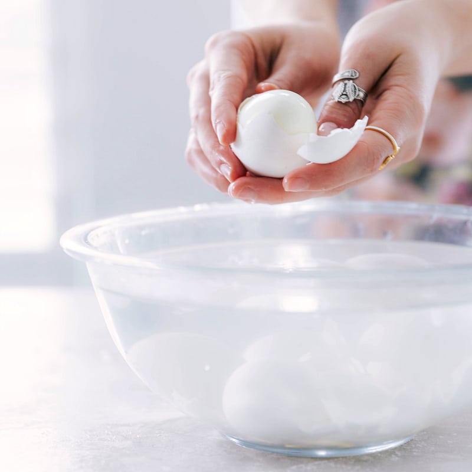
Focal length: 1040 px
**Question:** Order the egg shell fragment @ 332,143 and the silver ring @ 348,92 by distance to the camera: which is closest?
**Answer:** The egg shell fragment

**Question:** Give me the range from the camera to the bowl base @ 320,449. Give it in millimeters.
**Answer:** 473 millimeters

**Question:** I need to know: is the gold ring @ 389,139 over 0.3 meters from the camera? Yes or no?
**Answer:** Yes

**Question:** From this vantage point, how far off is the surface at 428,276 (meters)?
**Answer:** 0.431 meters

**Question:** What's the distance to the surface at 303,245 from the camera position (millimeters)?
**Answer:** 648 millimeters

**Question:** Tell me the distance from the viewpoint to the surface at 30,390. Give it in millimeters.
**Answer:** 577 millimeters

